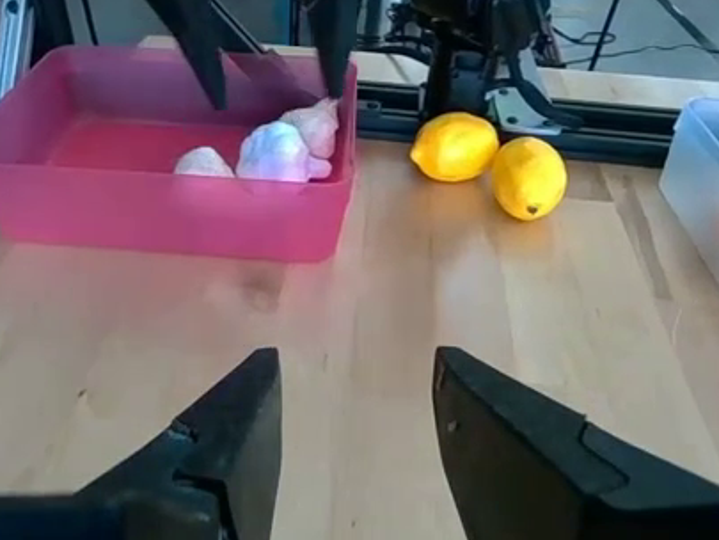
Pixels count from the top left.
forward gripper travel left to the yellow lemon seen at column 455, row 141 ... 35 cm.
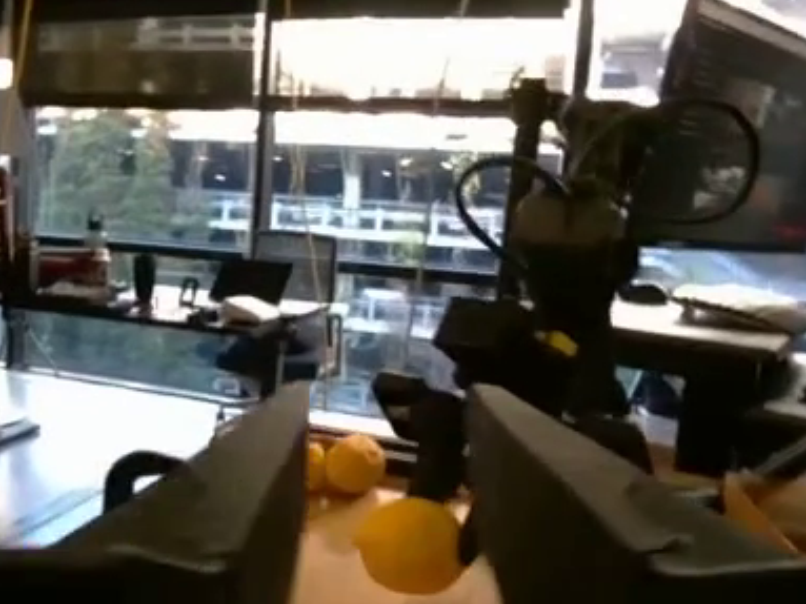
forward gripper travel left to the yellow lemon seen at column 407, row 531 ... 20 cm.
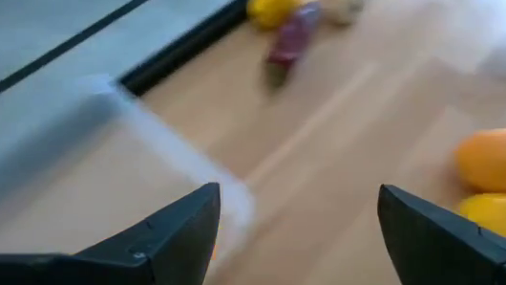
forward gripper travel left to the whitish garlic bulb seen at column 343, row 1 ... 29 cm.
